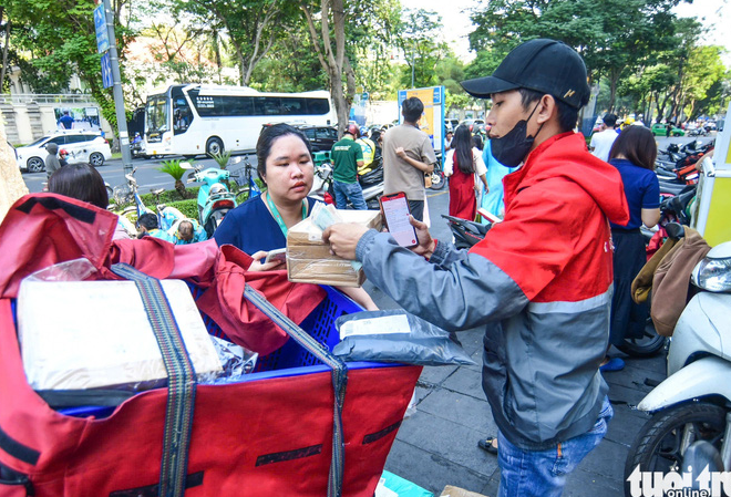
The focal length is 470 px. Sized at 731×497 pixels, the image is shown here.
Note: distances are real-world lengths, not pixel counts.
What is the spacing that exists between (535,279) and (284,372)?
655 mm

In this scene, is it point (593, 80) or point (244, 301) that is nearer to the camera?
point (244, 301)

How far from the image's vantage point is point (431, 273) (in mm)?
1218

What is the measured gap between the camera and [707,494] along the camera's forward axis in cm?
209

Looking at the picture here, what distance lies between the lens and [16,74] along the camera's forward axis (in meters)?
35.9

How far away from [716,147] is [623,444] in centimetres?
246

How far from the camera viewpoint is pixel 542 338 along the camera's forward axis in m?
1.33

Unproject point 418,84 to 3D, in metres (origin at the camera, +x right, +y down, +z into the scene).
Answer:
(4.77, -14.90, 43.04)

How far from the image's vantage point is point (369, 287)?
5.72 metres

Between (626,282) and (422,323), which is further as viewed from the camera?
(626,282)

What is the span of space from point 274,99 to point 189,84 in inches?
190

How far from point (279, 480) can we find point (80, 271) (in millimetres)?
711

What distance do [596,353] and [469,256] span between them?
1.70 ft

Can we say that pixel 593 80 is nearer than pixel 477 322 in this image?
No

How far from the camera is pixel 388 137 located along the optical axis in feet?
18.5

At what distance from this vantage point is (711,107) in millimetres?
65575

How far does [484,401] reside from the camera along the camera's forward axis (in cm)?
336

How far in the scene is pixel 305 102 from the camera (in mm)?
26629

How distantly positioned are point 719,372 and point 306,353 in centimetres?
180

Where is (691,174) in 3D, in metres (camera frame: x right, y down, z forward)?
(4.46, -1.01, 6.52)

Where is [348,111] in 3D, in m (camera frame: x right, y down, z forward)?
(-0.49, -3.92, 13.48)

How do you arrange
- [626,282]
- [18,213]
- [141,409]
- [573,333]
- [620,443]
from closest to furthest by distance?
[141,409], [18,213], [573,333], [620,443], [626,282]

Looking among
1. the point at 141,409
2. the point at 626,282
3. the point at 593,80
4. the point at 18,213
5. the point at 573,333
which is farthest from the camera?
the point at 593,80
